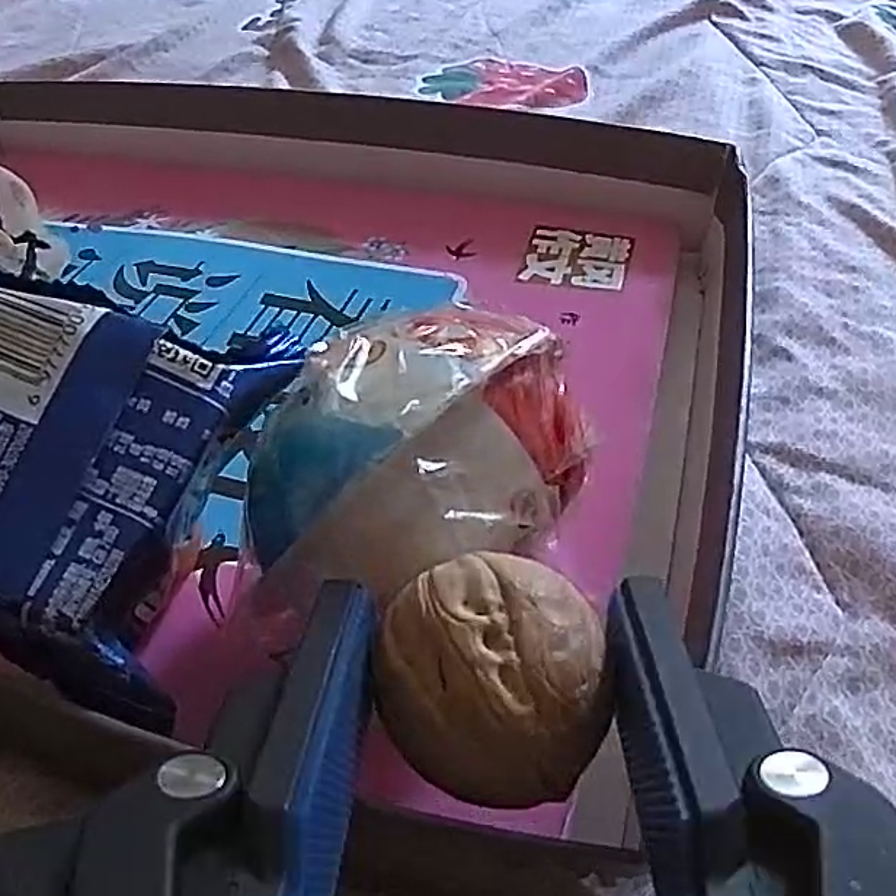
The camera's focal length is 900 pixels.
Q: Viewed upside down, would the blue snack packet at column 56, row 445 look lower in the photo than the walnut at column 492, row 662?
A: yes
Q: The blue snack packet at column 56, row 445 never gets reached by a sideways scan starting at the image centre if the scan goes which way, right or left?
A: right
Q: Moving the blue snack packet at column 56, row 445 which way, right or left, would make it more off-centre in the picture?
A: left
